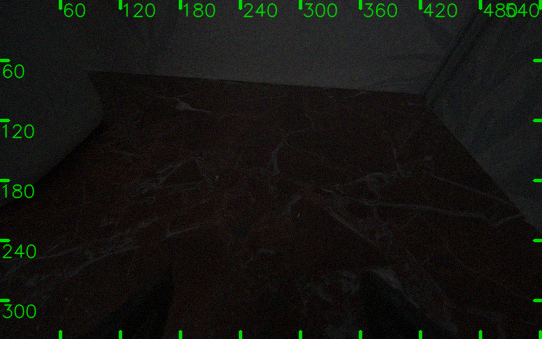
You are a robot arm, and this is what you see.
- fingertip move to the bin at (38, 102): Left: 22 centimeters, up: 6 centimeters, forward: 14 centimeters
